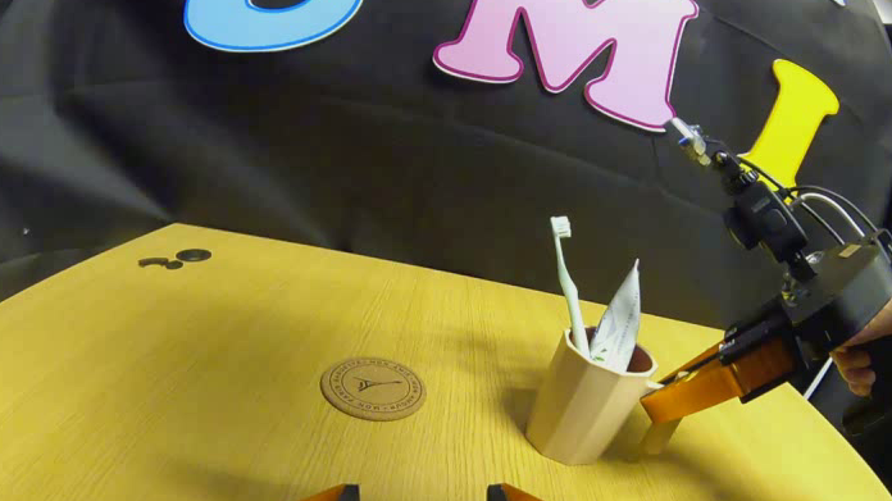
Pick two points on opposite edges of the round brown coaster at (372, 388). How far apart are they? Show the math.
True size ≈ 9.4 cm
Edges: (321, 389), (426, 389)
Size in the image = 426 − 321 = 105 px
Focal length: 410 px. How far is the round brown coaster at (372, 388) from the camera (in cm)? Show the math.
Depth = focal length × true size ÷ size in the image = 410 × 9.4 ÷ 105 = 36.7 cm
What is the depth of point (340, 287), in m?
0.555
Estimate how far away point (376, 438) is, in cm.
29.6
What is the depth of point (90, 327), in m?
0.314
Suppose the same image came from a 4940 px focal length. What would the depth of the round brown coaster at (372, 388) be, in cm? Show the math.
Depth = focal length × true size ÷ size in the image = 4940 × 9.4 ÷ 105 = 442.2 cm
